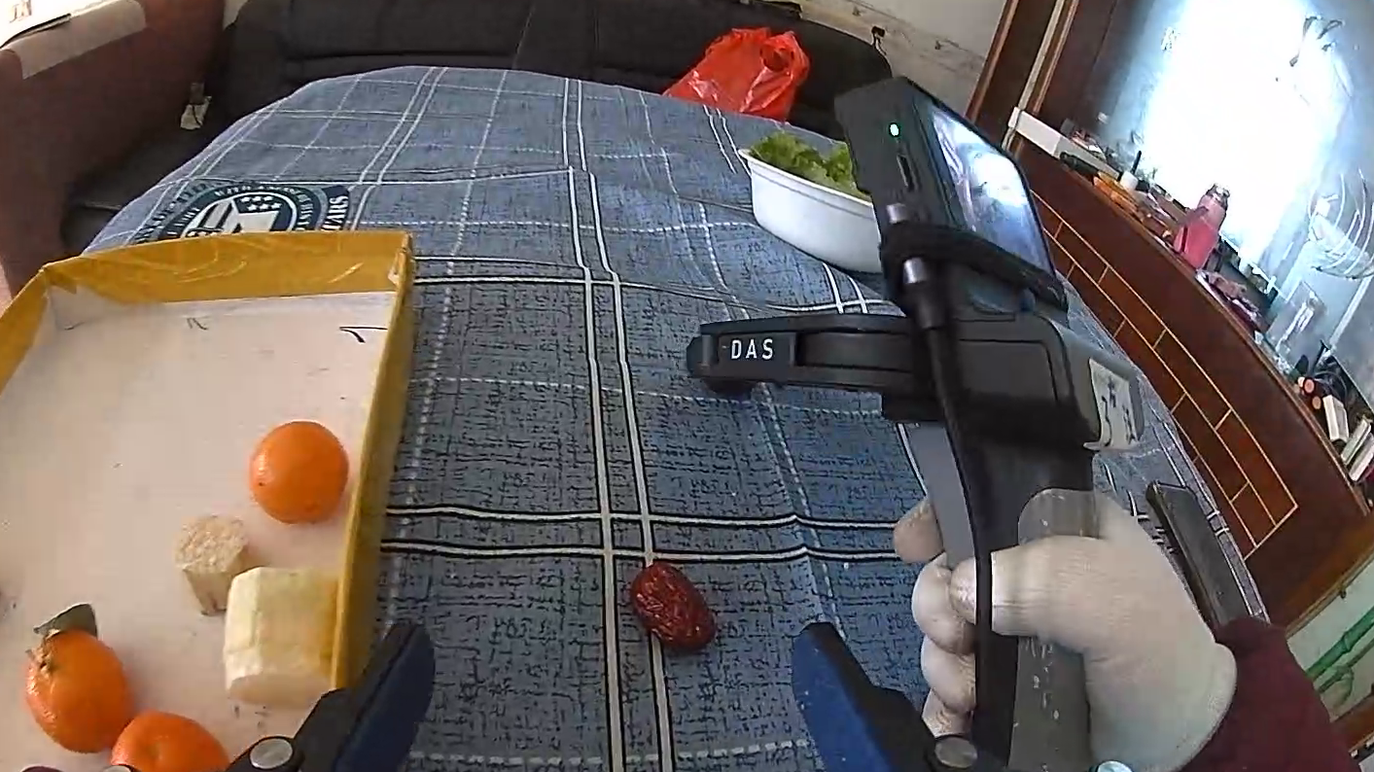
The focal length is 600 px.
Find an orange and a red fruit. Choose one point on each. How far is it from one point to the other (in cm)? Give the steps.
Orange: at (300, 463), depth ≈ 16.9 cm
Red fruit: at (667, 599), depth ≈ 18.1 cm
Difference across the image ≈ 12.2 cm
Depth difference = 18.1 - 16.9 = 1.2 cm
Distance = √(difference across the image² + depth difference²) = √(12.2² + 1.2²) = 12.3 cm
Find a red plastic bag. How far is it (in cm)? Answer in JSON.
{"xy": [749, 73], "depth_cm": 89.7}
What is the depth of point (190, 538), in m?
0.16
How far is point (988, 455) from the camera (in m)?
0.12
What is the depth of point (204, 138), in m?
0.99
